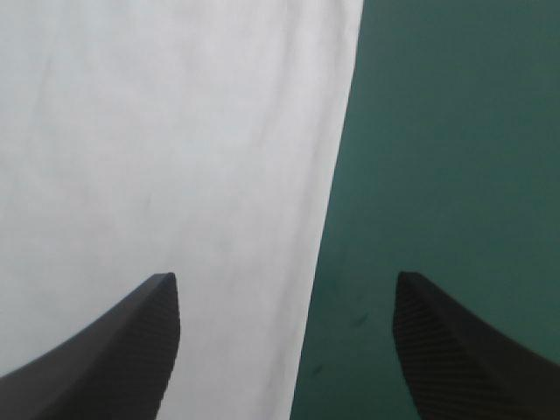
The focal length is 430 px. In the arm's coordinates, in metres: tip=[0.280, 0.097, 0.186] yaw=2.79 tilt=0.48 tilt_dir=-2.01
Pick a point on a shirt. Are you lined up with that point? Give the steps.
Shirt: pixel (157, 130)
Going straight down, the gripper lands at: (271, 273)
Offset right in the image ≈ -0.062 m
Offset up in the image ≈ 0.074 m
Image right, in the arm's axes = (cos(yaw), sin(yaw)) = (cos(2.79), sin(2.79)) = (-0.939, 0.344)
Image up, in the arm's axes = (-sin(yaw), cos(yaw)) = (-0.344, -0.939)
Move = offset right * image right + offset up * image up = -0.062 * (-0.939, 0.344) + 0.074 * (-0.344, -0.939) = (0.033, -0.091) m
New position = tip + move = (0.280, 0.097) + (0.033, -0.091) = (0.313, 0.006) m
Distance to move = sqrt(0.033^2 + (-0.091)^2) = 0.097 m
Lined up (within 0.02 m)? 0.097 >= 0.02, so no
